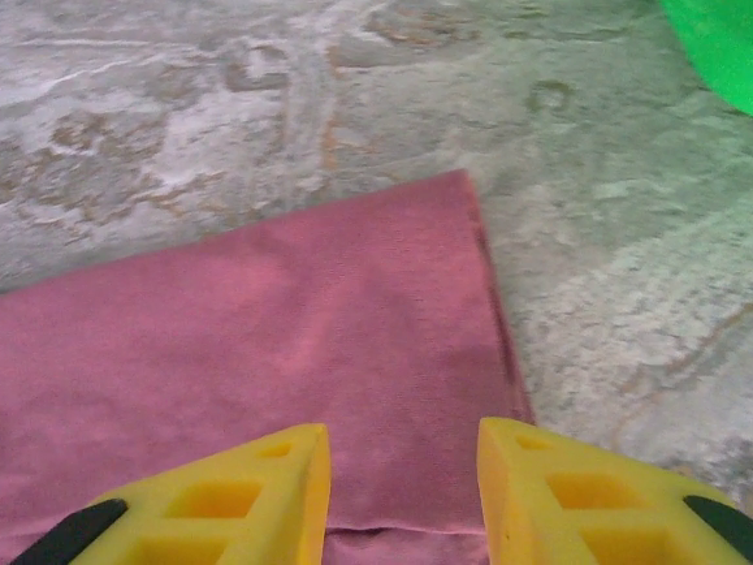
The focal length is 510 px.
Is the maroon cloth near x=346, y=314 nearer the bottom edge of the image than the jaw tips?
nope
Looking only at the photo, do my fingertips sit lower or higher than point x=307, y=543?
higher
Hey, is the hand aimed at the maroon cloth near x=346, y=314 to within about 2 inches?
yep
